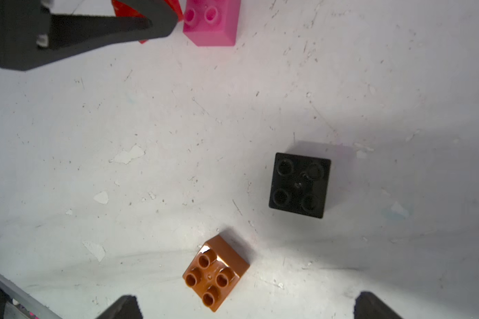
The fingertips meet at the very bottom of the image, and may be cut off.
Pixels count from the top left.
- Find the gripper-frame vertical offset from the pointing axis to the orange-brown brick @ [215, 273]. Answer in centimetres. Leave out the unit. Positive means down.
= 3.5
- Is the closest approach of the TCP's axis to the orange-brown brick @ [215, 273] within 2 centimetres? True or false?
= false
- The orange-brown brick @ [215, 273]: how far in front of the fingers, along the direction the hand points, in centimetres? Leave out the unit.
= 4.7
